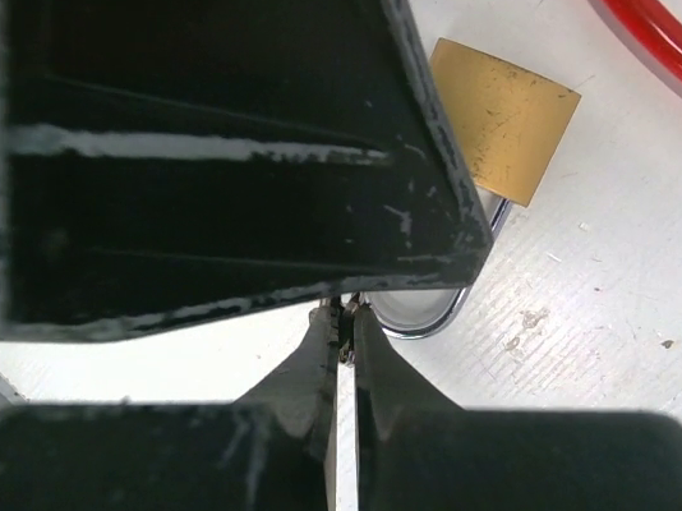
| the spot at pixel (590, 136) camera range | 19.1cm |
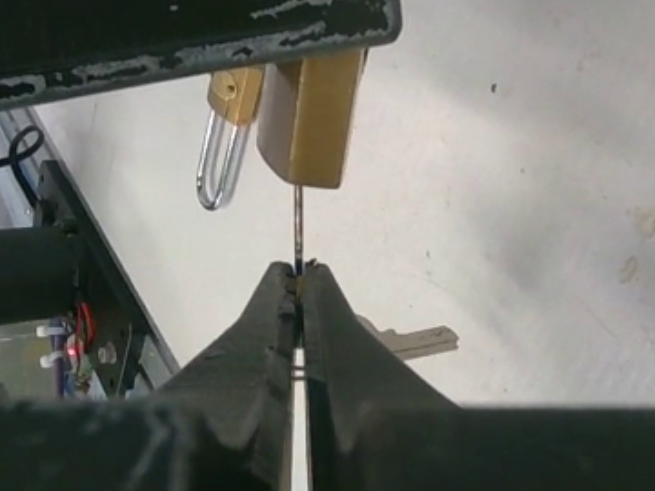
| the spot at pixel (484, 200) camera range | 20.3cm |
